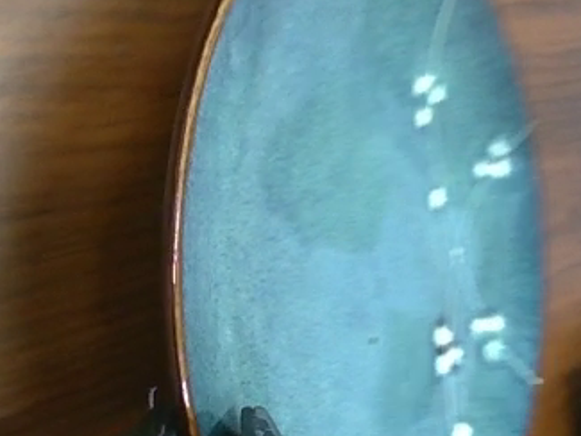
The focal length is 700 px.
Q: Is the surface at (183, 152) nearer the camera than the surface at (235, 158) is?
A) Yes
B) No
A: A
Q: Length of the straight line joining the surface at (265, 401) and the surface at (356, 215)?
A) 67 mm
B) 124 mm
C) 229 mm
A: A
Q: Along the camera's depth axis, how much farther is the surface at (560, 290) than the surface at (304, 326)?
A) 130 mm
B) 205 mm
C) 325 mm
D) 82 mm
A: A
Q: Any idea how far the surface at (38, 342) is from the surface at (235, 158)?
A) 65 mm
B) 12 mm
C) 21 mm
D) 37 mm
A: A
Q: Need depth of the surface at (265, 401) from the camera.
A) 40 mm
B) 85 mm
C) 180 mm
D) 383 mm
A: C
